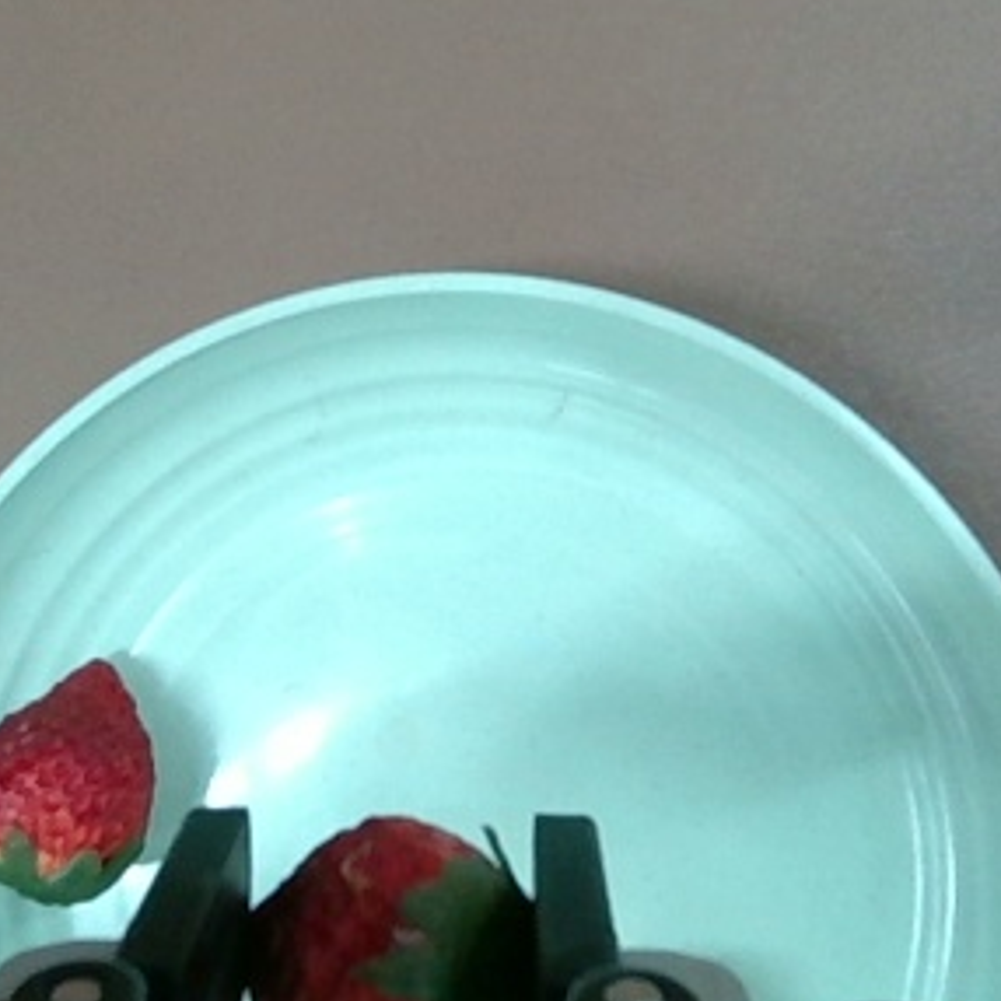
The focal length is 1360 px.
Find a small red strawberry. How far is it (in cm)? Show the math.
Location: (54, 782)
Endpoints: (9, 714), (118, 878)
Size in the image = √((118 − 9)² + (878 − 714)²) = 197 px
Actual size ≈ 3.2 cm
Distance from the camera = focal length × actual size ÷ size in the image = 1360 × 3.2 ÷ 197 = 22.1 cm
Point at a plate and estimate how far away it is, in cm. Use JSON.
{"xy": [467, 551], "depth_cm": 23.7}
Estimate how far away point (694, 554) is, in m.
0.23
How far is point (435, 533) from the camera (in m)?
0.24
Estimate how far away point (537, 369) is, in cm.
22.9
